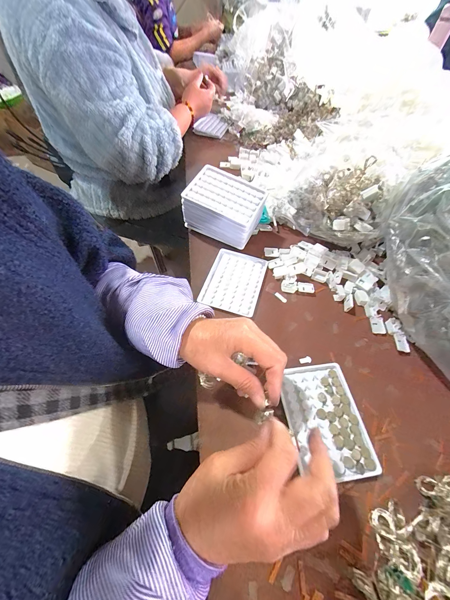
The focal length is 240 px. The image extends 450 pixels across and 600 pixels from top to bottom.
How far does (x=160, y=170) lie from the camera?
61.2 centimetres

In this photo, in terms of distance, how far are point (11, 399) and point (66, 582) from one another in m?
0.144

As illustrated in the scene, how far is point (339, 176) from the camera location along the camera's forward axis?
1.428 feet

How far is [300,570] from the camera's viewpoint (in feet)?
0.765

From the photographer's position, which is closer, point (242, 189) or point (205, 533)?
point (205, 533)

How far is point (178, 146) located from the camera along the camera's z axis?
0.594 metres

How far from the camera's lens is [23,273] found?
0.187m

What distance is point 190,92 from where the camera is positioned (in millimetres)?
654

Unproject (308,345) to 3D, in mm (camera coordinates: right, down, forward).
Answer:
(129, 70, 367)

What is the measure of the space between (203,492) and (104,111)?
66.3cm

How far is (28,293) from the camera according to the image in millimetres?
188

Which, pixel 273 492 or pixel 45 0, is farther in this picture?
pixel 45 0

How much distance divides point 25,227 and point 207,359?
20.7 centimetres

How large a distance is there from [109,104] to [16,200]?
1.420 feet

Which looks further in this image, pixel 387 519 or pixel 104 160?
pixel 104 160

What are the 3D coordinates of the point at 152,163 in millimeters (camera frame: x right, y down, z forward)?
(-174, -327, 572)

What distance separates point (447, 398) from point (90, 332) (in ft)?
1.520

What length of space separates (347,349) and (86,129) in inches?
26.51

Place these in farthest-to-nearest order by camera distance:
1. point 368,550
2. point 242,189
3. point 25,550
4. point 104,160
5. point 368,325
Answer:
point 104,160
point 242,189
point 368,325
point 368,550
point 25,550

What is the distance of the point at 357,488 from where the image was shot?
0.882 ft

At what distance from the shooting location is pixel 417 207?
33.8 cm

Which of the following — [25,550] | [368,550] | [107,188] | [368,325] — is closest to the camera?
[25,550]

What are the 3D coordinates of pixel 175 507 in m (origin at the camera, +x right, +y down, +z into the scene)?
(-0.041, 0.171, 0.197)
